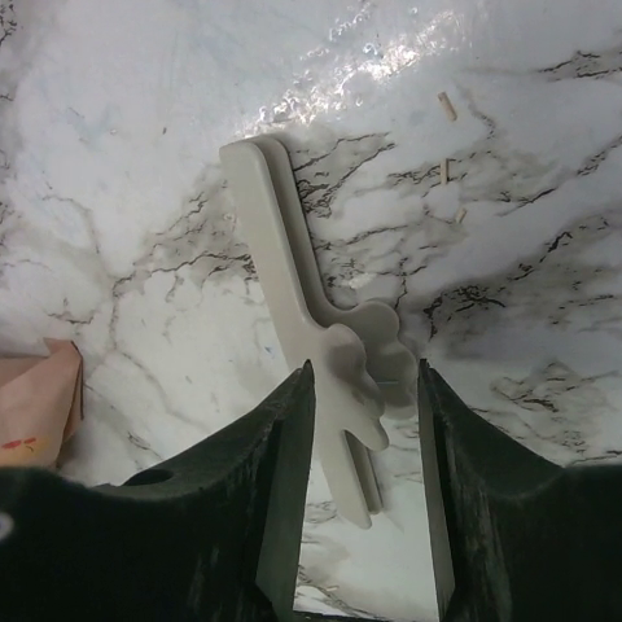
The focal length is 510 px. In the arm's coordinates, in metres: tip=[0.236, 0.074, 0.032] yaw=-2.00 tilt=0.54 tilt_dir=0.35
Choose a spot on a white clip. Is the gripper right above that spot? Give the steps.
White clip: at (364, 368)
Spot straight below the gripper: (390, 349)
Error right in the image: about -0.006 m
Error up in the image: about -0.004 m
Image right, in the arm's axes = (cos(yaw), sin(yaw)) = (cos(-2.00), sin(-2.00)) = (-0.416, -0.909)
Image up, in the arm's axes = (-sin(yaw), cos(yaw)) = (0.909, -0.416)
Move = error right * image right + error up * image up = -0.006 * (-0.416, -0.909) + (-0.004) * (0.909, -0.416) = (-0.001, 0.007) m
Target = tip + move = (0.236, 0.074) + (-0.001, 0.007) = (0.235, 0.081) m
Length of the move = sqrt((-0.001)^2 + 0.007^2) = 0.007 m
Lined up (within 0.02 m)? 0.007 < 0.02, so yes
